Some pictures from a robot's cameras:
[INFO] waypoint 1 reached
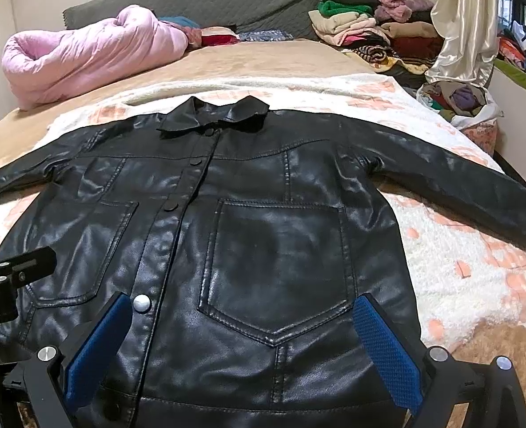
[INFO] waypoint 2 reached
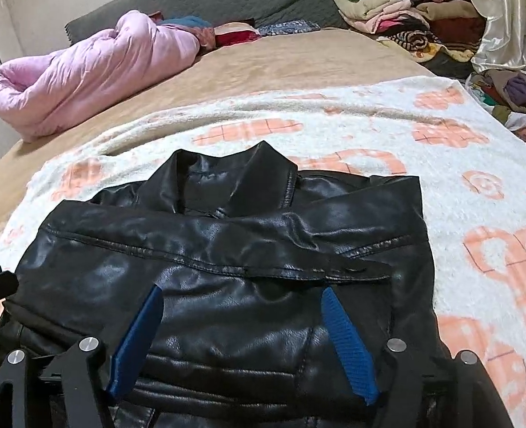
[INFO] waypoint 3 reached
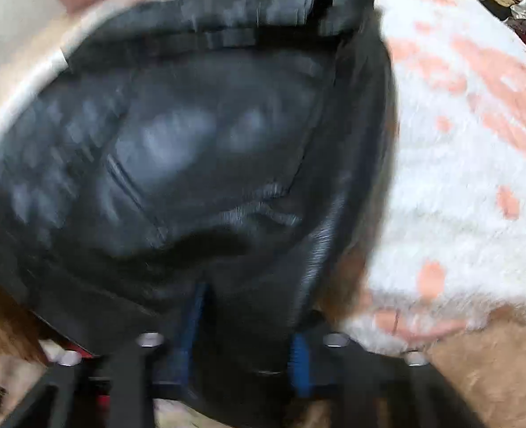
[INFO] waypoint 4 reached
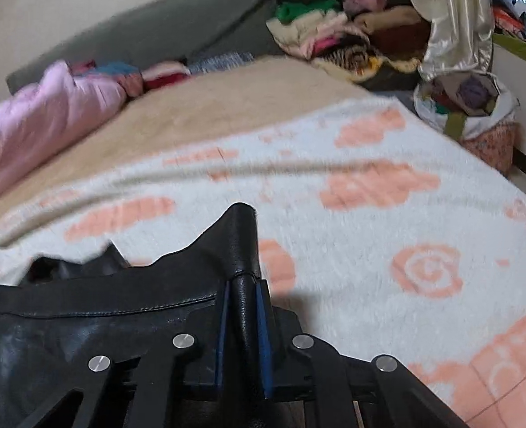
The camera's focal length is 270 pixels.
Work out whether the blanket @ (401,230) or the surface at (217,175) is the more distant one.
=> The surface at (217,175) is further away.
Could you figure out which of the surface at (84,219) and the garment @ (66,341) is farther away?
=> That would be the surface at (84,219).
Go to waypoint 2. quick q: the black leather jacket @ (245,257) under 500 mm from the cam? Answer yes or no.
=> yes
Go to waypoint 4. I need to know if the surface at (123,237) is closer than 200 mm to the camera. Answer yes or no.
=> no
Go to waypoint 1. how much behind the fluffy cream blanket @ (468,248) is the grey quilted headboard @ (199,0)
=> Looks like 1295 mm.
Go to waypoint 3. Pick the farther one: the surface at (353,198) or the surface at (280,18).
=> I think the surface at (280,18).
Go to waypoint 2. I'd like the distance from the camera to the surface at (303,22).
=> Depth: 1430 mm.
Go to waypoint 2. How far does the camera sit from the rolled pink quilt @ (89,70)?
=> Around 698 mm.
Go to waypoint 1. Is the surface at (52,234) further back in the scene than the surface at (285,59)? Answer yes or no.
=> no
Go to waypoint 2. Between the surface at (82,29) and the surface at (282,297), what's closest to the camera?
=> Going with the surface at (282,297).
